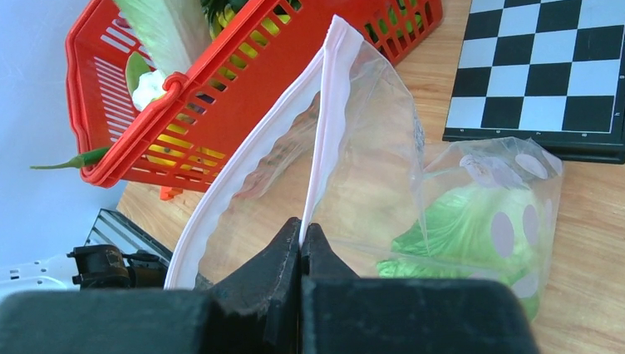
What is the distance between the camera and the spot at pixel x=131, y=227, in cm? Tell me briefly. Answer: The spot at pixel x=131, y=227 sits 73 centimeters from the camera.
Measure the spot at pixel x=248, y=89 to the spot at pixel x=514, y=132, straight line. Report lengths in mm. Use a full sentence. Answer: Taking depth into account, the spot at pixel x=248, y=89 and the spot at pixel x=514, y=132 are 274 millimeters apart.
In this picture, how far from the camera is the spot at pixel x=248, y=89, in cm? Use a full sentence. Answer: Relative to the camera, the spot at pixel x=248, y=89 sits at a depth of 38 centimeters.
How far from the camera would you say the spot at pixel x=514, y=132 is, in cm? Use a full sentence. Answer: The spot at pixel x=514, y=132 has a depth from the camera of 35 centimeters.
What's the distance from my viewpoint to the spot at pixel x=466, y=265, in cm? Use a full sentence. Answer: In this image, the depth of the spot at pixel x=466, y=265 is roughly 26 centimeters.
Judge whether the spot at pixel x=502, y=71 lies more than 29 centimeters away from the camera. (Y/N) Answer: Y
